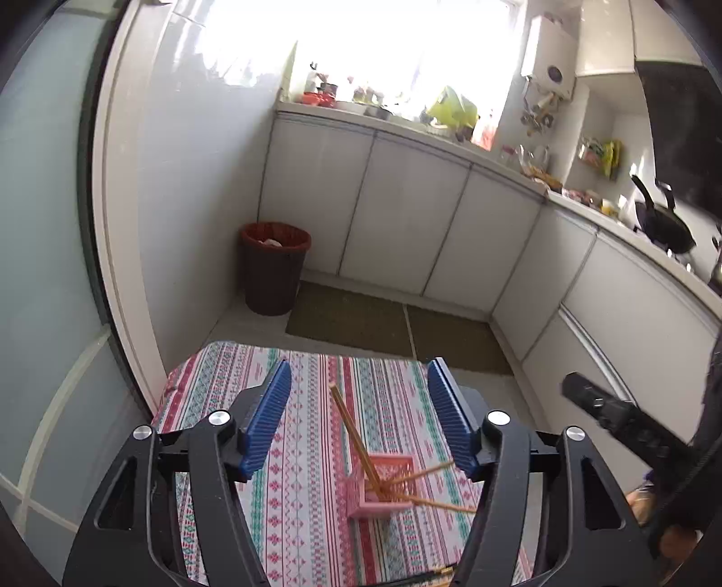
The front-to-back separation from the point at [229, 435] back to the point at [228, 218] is 722 mm.
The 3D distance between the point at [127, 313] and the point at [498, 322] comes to 1395 mm.
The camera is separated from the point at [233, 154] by 666 mm.
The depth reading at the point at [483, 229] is 1097 mm.
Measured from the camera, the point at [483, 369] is 1072 mm away.
